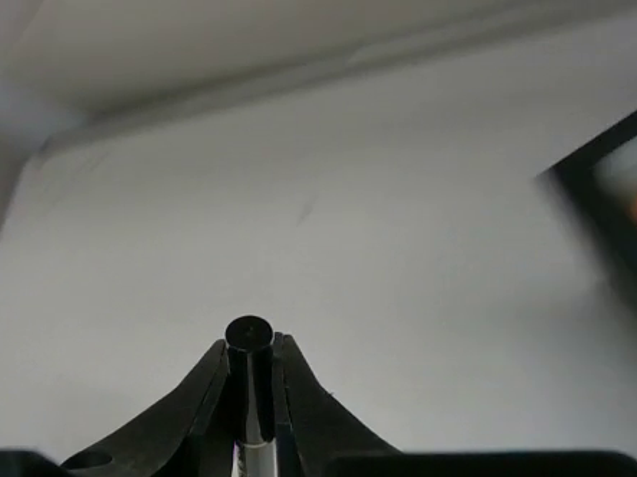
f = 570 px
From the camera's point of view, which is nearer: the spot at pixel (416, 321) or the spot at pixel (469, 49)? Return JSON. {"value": "spot at pixel (416, 321)"}
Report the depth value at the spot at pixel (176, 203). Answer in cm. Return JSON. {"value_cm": 56.8}
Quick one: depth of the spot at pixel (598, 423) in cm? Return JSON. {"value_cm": 29.7}
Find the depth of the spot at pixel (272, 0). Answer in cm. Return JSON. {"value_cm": 46.5}
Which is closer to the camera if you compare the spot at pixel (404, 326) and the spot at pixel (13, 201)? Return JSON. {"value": "spot at pixel (404, 326)"}
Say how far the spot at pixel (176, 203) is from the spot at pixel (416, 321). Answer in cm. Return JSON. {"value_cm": 29.6}
